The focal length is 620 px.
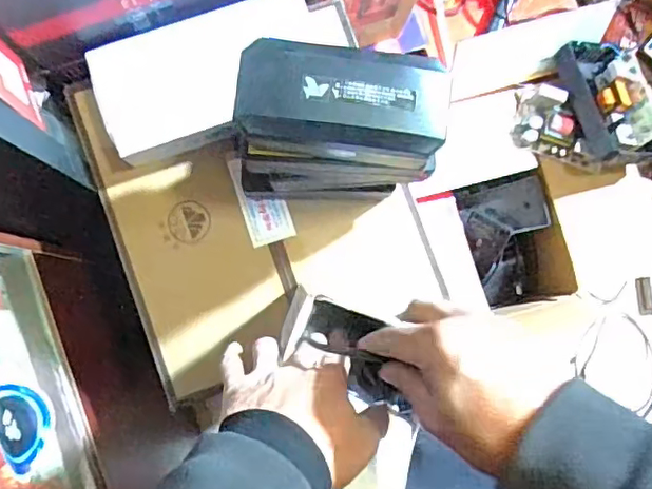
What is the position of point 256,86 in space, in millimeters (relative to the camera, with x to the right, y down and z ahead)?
(-53, -122, 481)

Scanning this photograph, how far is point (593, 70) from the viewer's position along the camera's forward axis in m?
1.01

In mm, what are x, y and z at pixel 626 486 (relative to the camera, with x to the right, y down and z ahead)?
(142, 115, 294)

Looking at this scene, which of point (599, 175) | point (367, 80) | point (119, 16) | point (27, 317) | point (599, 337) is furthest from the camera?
point (599, 337)

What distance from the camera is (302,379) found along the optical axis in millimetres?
427

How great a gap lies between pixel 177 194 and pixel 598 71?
0.72m

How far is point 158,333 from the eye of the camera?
0.69m

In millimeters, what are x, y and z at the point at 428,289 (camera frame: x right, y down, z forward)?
(117, 51, 705)

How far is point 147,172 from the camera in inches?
27.45

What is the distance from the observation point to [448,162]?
1.09 meters

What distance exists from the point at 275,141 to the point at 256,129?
0.02m

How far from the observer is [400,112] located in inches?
18.60

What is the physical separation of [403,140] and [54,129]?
1.330 feet

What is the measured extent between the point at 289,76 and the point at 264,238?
0.26m

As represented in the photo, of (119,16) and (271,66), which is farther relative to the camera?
(119,16)

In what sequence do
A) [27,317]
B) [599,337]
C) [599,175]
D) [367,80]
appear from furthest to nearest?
[599,337] > [599,175] > [27,317] > [367,80]

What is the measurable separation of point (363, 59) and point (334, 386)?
0.797ft

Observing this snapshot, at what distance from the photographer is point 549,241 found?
3.525ft

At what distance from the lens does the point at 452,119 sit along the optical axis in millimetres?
1077

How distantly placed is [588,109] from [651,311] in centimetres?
56.1

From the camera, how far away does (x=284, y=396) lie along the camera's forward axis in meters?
0.41

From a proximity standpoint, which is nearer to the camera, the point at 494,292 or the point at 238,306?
the point at 238,306

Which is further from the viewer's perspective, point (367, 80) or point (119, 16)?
point (119, 16)
